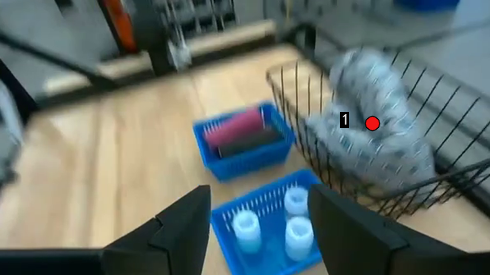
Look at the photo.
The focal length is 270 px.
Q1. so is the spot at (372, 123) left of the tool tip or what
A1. Nope.

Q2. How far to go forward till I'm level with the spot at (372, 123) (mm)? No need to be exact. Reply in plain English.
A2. The forward offset of the spot at (372, 123) from the gripper's fingertips along the approach axis is 229 millimetres.

